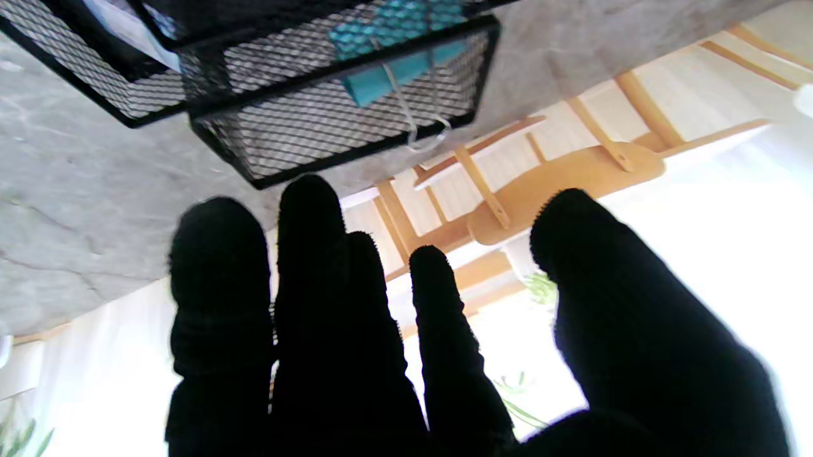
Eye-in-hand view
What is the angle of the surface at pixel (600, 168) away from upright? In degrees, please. Around 15°.
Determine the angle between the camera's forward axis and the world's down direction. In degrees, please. Around 73°.
